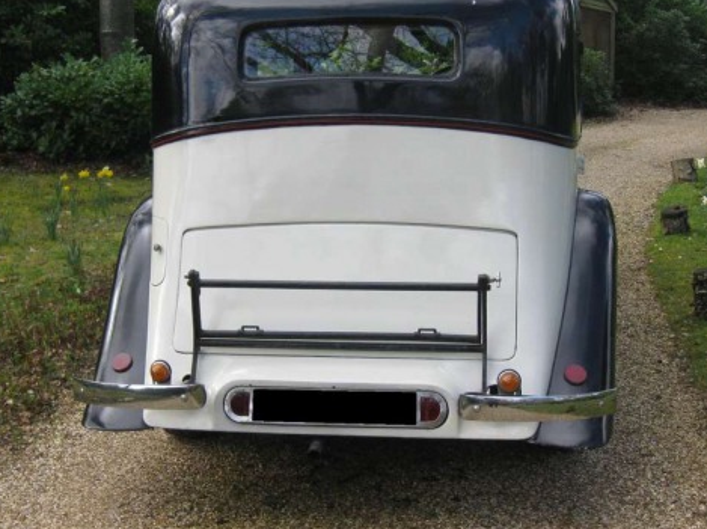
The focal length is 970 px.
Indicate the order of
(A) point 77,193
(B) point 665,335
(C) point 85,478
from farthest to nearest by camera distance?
(A) point 77,193 > (B) point 665,335 > (C) point 85,478

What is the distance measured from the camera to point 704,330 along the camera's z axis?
19.2ft

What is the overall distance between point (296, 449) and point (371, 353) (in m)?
1.08

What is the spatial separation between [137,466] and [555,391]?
1953mm

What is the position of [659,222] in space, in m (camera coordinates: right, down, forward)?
(2.83, -0.39, 9.00)

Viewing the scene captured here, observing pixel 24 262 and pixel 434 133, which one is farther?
pixel 24 262

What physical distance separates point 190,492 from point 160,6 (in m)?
2.12

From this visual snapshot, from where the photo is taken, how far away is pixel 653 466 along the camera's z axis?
166 inches

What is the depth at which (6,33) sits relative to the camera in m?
10.7

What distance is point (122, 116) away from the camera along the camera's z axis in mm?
10102

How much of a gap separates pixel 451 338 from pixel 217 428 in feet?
3.09

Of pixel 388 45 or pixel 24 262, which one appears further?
pixel 24 262

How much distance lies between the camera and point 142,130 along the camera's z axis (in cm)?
1029

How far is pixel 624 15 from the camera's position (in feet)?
67.3

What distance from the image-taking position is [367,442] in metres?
4.56

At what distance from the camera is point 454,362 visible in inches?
141

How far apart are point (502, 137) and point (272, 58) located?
994 millimetres

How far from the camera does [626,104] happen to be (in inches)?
795

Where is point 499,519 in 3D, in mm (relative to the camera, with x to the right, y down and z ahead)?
(572, 997, 3828)

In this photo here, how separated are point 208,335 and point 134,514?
0.86m

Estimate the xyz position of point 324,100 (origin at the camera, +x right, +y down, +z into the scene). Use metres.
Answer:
(-0.11, -0.65, 3.77)

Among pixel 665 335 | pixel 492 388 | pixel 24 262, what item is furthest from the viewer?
pixel 24 262
